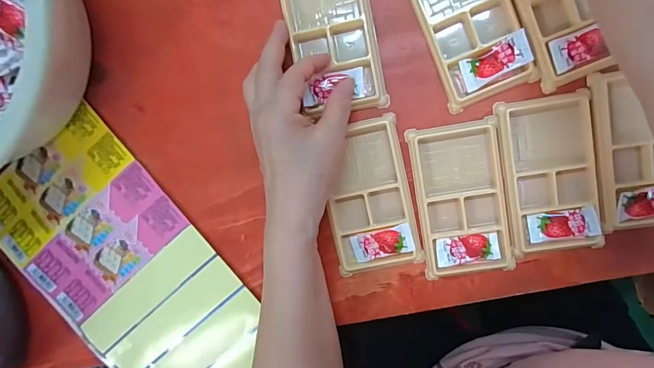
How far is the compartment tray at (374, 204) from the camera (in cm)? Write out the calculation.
Opposite edges: (354, 122), (383, 267)
True span ~ 13.5 cm
Span in the image = sqrt((383 - 354)**2 + (267 - 122)**2) = 148 px
Focal length ~ 380 px
Distance from the camera = focal length * true span / span in the image = 380 * 13.5 / 148 = 34.7 cm
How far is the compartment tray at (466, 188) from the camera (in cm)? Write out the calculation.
Opposite edges: (449, 126), (471, 272)
True span ~ 13.3 cm
Span in the image = sqrt((471 - 449)**2 + (272 - 126)**2) = 148 px
Distance from the camera = focal length * true span / span in the image = 380 * 13.3 / 148 = 34.1 cm
